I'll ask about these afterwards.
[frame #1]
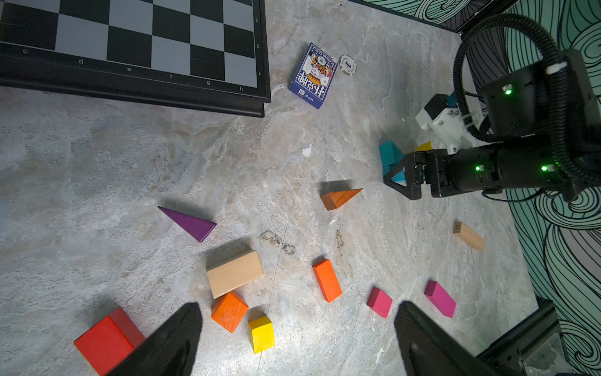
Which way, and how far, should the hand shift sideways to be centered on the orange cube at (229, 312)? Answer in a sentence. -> The side-to-side move that centers the gripper on the orange cube at (229, 312) is 2.9 inches to the left.
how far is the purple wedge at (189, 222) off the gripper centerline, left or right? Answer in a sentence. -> The sideways correction needed to align the end effector with the purple wedge at (189, 222) is 4.6 inches to the left.
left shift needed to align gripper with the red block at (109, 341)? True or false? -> true
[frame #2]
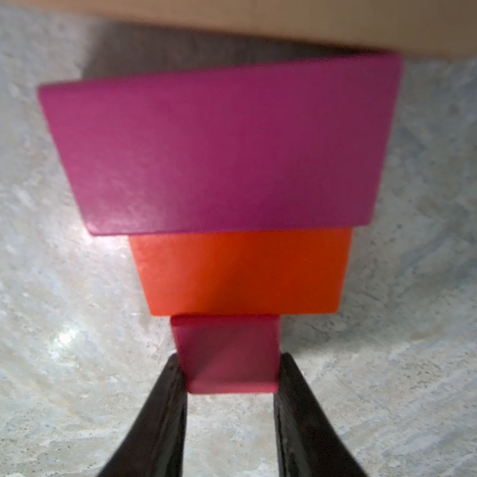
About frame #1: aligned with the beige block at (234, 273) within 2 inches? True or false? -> false
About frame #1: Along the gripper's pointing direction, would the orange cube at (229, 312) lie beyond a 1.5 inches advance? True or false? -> true
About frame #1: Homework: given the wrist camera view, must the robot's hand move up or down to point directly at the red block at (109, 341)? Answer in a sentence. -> To point straight at the red block at (109, 341), the robot's hand shifts in its camera picture down.
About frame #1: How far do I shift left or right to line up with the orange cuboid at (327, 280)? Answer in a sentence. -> The lateral offset of the orange cuboid at (327, 280) from the gripper fingertips is 1.7 inches to the right.
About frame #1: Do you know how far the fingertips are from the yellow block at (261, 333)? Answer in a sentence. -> The Euclidean distance from the gripper fingertips to the yellow block at (261, 333) is 7.2 inches.
